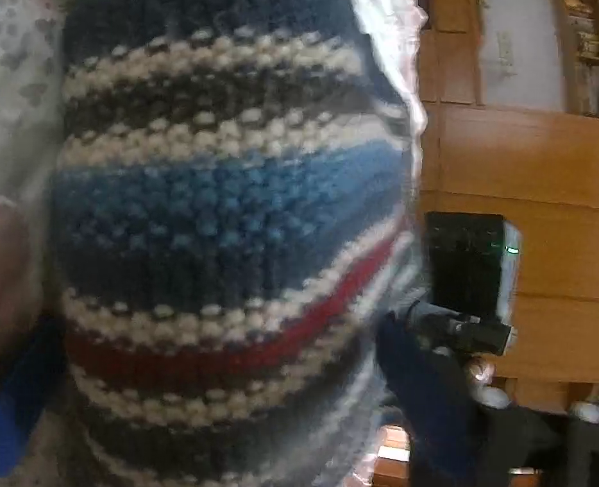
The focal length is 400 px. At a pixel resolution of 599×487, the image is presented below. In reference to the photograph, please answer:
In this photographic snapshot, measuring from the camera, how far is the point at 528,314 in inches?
57.56

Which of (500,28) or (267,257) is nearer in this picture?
(267,257)

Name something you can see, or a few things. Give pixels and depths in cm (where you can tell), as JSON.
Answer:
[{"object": "folded sweater", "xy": [226, 251], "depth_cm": 7.5}, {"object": "cabinets", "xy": [573, 206]}]

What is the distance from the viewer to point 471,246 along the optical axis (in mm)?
297

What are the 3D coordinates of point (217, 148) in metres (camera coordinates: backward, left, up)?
(-0.073, 0.016, 0.018)

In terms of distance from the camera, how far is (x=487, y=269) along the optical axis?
0.941 feet

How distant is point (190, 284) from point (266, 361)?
24 mm

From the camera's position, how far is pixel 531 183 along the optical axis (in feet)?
4.627

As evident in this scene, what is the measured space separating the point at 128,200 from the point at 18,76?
1.92 inches

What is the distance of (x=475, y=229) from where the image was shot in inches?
11.60

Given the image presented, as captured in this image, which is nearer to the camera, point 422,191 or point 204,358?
point 204,358

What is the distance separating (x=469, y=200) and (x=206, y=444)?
1.618m

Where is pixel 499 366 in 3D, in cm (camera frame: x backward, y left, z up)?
(-153.5, -91.1, -54.8)

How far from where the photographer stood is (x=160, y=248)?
73 mm

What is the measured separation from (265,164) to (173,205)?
0.020 m

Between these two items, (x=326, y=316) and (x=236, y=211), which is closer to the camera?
(x=236, y=211)

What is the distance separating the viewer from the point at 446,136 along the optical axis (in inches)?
59.63

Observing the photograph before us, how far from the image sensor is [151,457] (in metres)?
0.079
